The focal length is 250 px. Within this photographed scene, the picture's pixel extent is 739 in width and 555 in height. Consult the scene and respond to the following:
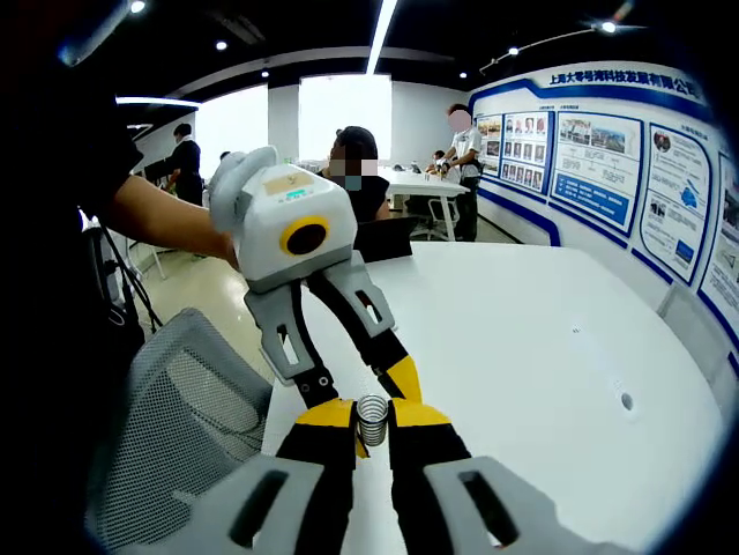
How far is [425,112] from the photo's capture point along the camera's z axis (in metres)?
3.623

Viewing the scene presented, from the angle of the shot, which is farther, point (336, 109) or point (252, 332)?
point (336, 109)

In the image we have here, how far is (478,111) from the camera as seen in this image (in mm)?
3231

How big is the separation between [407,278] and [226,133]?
5.095 metres

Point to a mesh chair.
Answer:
(185,428)

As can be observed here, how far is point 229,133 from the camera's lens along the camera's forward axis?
11.351ft

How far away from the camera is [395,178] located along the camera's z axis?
2381 mm

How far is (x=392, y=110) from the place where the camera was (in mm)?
3604

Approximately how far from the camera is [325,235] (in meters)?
0.134

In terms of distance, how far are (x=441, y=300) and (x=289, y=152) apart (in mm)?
4584

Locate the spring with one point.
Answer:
(372, 419)

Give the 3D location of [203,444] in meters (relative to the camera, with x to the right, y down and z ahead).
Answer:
(-0.197, 0.183, 0.185)

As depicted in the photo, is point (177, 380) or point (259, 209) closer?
point (259, 209)

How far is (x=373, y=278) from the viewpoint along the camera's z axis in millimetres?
583

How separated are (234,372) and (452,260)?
0.601 metres

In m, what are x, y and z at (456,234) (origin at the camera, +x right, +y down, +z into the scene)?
(0.926, -0.583, 2.579)

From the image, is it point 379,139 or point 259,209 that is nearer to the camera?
point 259,209

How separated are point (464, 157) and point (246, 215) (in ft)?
8.447

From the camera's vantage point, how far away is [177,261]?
2560 mm
